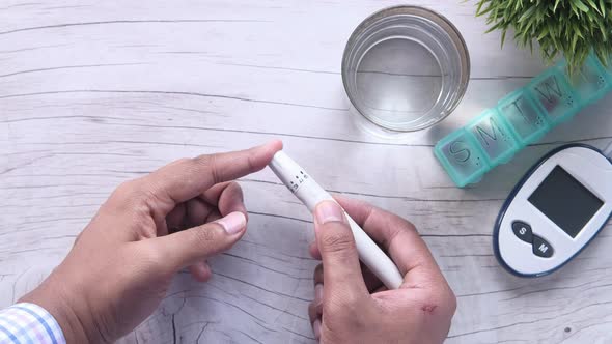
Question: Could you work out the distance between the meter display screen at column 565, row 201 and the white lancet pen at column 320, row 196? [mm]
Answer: Estimated: 154 millimeters.

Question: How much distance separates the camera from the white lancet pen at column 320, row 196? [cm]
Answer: Roughly 44.8 centimeters from the viewpoint.

